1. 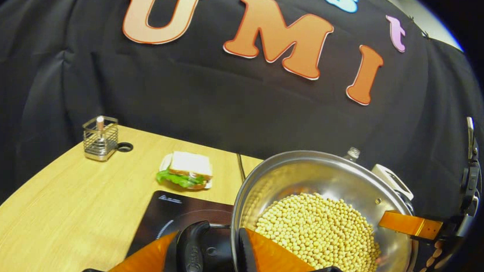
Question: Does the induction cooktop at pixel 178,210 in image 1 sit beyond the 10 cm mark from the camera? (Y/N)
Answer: Y

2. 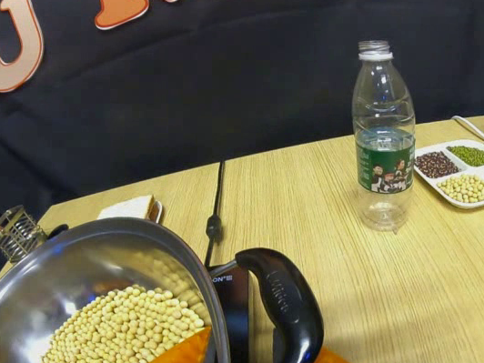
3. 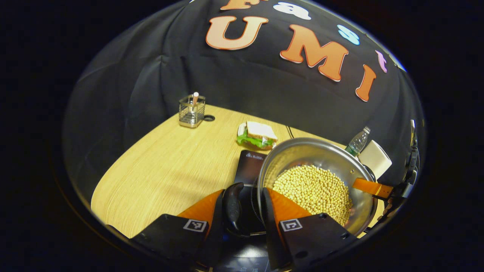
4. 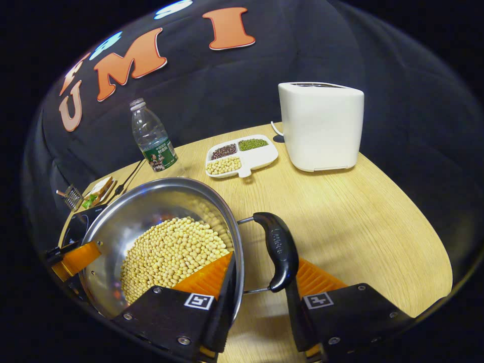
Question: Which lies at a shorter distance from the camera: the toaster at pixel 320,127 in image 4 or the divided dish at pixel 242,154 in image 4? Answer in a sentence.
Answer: The toaster is closer.

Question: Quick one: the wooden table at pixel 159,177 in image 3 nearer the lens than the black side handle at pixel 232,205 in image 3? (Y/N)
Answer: N

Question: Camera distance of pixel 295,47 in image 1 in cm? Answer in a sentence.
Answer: That's 51.6 cm.

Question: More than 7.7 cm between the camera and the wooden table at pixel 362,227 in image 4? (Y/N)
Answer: Y

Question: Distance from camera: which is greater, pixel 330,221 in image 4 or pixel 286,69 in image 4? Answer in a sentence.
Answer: That's pixel 286,69 in image 4.

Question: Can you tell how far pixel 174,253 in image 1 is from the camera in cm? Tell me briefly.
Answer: About 8.9 cm from the camera.

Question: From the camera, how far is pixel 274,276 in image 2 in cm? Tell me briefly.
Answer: Estimated at 12.4 cm.

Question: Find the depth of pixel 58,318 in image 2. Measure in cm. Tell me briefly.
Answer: 22.0 cm, roughly.

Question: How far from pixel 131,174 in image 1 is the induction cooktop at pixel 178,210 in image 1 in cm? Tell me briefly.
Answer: About 17.3 cm, straight-line.

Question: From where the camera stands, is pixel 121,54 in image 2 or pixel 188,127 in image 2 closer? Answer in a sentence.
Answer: Pixel 121,54 in image 2 is nearer.

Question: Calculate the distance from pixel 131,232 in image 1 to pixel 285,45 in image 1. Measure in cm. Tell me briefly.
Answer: Around 65.9 cm.

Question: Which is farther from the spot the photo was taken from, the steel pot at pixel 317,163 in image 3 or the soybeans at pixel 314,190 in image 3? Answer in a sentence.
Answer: It's the steel pot.

